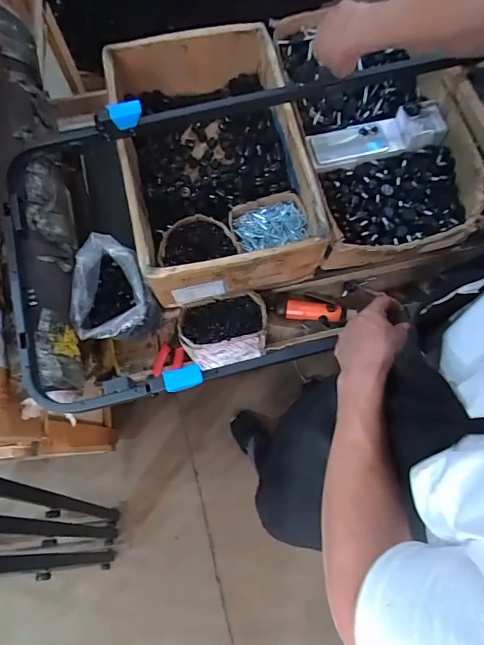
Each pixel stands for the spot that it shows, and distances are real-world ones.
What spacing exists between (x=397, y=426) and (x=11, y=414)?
0.620 meters

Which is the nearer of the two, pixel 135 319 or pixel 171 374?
pixel 171 374

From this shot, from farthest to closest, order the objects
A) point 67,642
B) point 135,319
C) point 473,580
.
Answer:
point 67,642, point 135,319, point 473,580

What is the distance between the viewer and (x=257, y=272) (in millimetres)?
809

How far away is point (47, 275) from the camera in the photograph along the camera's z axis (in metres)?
0.743

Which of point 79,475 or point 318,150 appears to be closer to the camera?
point 318,150

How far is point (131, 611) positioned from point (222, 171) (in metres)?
1.354

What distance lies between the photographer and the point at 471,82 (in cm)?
82.0

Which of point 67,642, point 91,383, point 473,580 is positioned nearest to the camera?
point 473,580

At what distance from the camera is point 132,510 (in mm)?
1427

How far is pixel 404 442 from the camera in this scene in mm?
481

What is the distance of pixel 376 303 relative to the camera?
0.577 metres

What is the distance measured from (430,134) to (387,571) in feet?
2.788

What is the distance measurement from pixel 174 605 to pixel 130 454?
0.498 meters

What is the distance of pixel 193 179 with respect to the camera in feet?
3.193

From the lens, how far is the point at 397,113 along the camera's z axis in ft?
2.934

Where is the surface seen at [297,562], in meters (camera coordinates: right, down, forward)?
(0.186, 0.799, 1.409)

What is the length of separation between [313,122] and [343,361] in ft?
2.034

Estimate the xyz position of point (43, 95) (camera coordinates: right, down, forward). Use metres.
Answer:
(-0.420, -0.482, 0.900)

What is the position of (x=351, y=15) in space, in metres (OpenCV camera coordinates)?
(0.156, -0.439, 0.607)

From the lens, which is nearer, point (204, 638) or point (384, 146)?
point (384, 146)

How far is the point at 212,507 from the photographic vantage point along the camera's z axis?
143.2 cm

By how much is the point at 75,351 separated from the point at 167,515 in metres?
0.913
